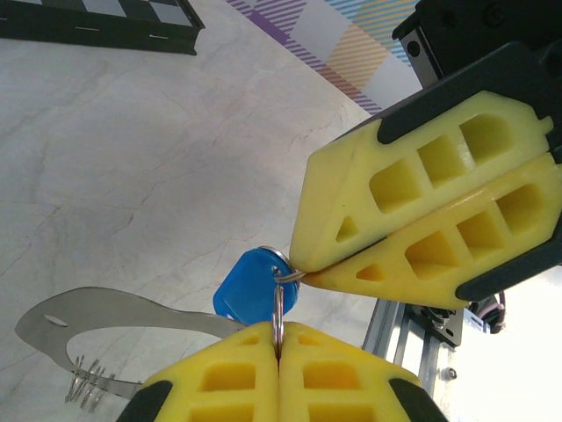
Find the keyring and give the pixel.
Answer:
(278, 303)

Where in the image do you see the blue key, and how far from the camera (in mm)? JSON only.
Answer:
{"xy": [248, 288], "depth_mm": 111}

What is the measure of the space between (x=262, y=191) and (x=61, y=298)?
0.214 m

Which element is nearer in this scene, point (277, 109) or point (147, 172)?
point (147, 172)

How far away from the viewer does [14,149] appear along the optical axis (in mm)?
279

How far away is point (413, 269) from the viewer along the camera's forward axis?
3.48 inches

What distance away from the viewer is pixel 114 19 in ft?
1.220

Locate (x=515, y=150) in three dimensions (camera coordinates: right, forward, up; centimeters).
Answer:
(5.4, 7.8, 1.4)

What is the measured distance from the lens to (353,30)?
61.5 cm

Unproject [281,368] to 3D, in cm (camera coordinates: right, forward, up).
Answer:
(0.1, 6.8, -3.1)

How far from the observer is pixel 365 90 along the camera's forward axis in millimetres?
664

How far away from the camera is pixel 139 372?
231 mm

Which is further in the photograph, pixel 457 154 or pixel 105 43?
pixel 105 43

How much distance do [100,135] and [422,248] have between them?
32.3cm

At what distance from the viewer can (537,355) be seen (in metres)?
0.437

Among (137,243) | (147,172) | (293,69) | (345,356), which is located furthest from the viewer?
(293,69)

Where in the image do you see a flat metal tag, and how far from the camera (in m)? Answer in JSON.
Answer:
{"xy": [114, 309], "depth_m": 0.245}

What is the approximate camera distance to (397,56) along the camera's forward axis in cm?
60.7

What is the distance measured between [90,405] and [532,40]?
27.2cm
